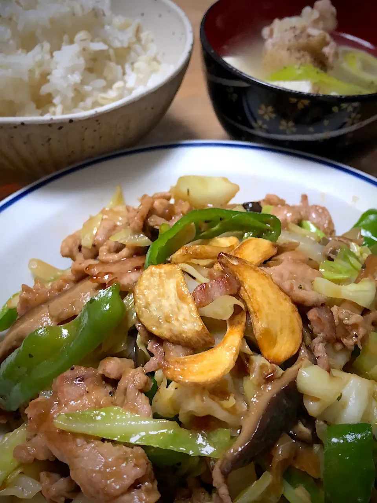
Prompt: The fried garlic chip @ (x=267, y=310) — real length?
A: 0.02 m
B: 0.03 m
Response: B: 0.03 m

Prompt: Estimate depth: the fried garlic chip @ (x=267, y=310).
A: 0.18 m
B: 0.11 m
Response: A: 0.18 m

